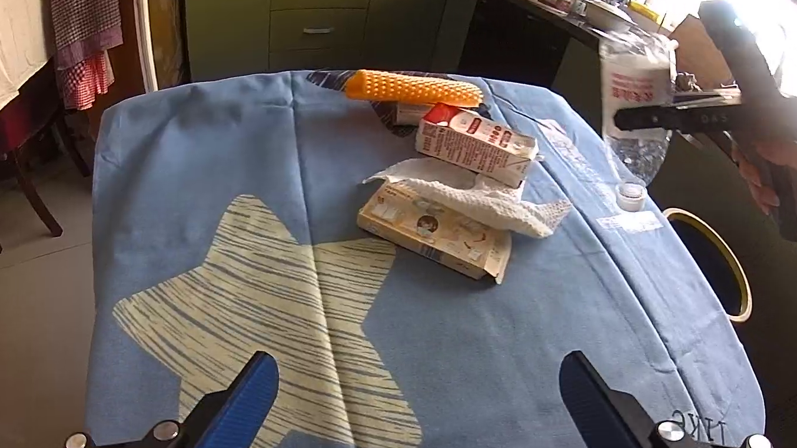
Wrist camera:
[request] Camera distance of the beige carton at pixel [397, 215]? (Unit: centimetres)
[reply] 27.1 centimetres
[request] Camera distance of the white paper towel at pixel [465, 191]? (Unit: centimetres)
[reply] 28.7 centimetres
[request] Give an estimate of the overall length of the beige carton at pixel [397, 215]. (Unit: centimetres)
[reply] 11.6 centimetres
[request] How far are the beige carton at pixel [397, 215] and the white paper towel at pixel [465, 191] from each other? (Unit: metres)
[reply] 0.061 metres
